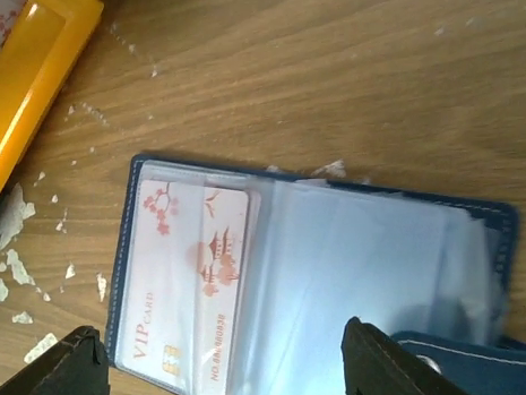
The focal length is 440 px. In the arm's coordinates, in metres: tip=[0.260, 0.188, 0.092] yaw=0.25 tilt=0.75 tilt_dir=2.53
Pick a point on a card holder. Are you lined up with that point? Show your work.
Card holder: pixel (414, 262)
Where the gripper would land if it went straight down: (328, 306)
Gap right in the image ~ 0.029 m
Gap up in the image ~ 0.015 m
Image right, in the arm's axes = (cos(yaw), sin(yaw)) = (cos(0.25), sin(0.25)) = (0.969, 0.247)
Image up, in the arm's axes = (-sin(yaw), cos(yaw)) = (-0.247, 0.969)
Move = gap right * image right + gap up * image up = 0.029 * (0.969, 0.247) + 0.015 * (-0.247, 0.969) = (0.024, 0.022) m
Target = tip + move = (0.260, 0.188) + (0.024, 0.022) = (0.284, 0.210) m
Length of the move = sqrt(0.024**2 + 0.022**2) = 0.033 m
Lined up (within 0.02 m)? 0.033 >= 0.02, so no
